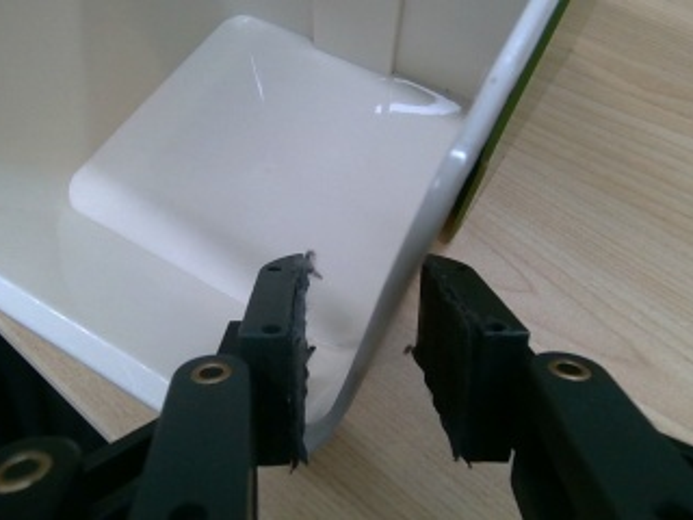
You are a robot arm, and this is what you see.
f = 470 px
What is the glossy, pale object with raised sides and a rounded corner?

It is a white, open container resembling a bin or tray.

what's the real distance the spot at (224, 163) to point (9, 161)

approximately 7.3 centimeters

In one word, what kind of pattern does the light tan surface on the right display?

Woodgrain

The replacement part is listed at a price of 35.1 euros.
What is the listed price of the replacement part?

The replacement part is listed at 35.1 euros.

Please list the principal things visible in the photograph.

Gripper jaws, white container, green-edged item, wooden surface

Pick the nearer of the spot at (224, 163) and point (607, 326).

point (607, 326)

